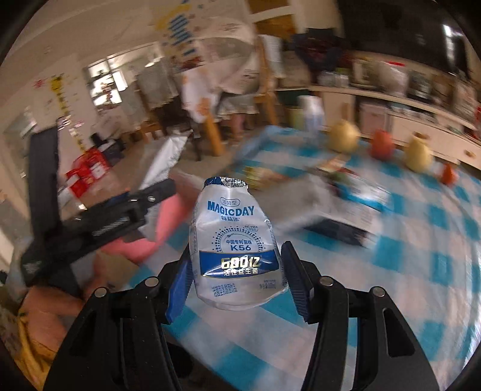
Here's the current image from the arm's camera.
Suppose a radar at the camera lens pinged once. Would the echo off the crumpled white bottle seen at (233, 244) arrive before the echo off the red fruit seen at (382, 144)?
yes
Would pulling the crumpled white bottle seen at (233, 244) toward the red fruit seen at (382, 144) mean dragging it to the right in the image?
yes
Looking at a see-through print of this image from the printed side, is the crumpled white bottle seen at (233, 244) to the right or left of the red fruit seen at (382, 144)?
left
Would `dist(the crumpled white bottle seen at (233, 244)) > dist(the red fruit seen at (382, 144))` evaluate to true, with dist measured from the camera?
no
